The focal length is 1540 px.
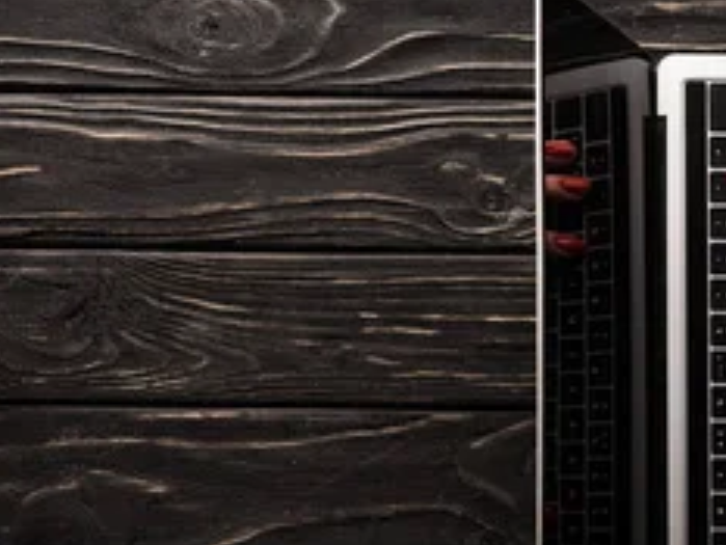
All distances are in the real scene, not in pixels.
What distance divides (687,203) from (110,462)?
49 cm

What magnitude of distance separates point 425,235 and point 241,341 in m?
0.17

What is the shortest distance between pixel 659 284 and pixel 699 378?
78 mm

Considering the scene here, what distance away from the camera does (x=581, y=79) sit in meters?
1.17

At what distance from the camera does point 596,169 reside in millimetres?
1162

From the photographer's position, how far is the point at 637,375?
117cm

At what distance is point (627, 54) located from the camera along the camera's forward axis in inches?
48.1

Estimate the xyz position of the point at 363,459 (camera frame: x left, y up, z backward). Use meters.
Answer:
(0.00, -0.15, -1.22)

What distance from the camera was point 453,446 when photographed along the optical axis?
1229mm

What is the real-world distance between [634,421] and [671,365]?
0.07m

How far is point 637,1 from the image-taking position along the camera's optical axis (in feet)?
4.20

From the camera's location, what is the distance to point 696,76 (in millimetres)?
1237

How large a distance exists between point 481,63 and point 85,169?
1.08ft

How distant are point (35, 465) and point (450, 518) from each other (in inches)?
13.0

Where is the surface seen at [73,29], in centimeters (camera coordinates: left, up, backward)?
(23, 20, -124)

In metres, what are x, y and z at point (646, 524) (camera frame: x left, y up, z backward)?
(-0.21, -0.19, -1.17)

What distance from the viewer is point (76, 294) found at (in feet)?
4.00

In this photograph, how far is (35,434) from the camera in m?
1.20
